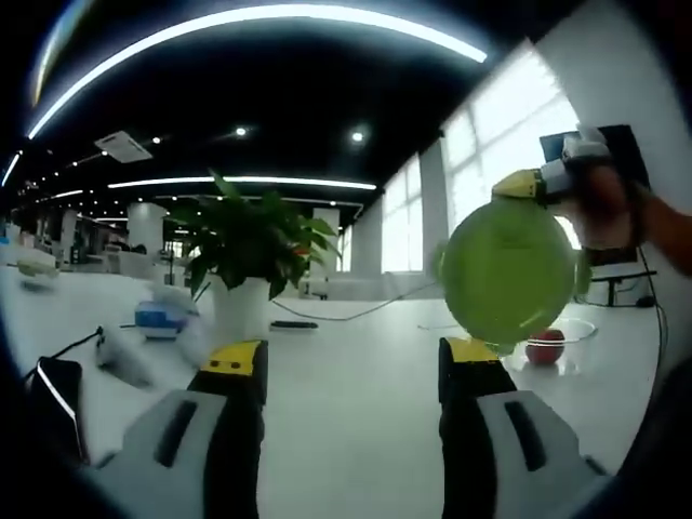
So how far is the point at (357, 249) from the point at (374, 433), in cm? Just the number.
628.8

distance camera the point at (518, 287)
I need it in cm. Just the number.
17.3

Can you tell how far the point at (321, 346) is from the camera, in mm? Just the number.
409

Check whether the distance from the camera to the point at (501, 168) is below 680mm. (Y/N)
N

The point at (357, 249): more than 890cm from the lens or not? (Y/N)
N

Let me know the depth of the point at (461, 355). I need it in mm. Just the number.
88

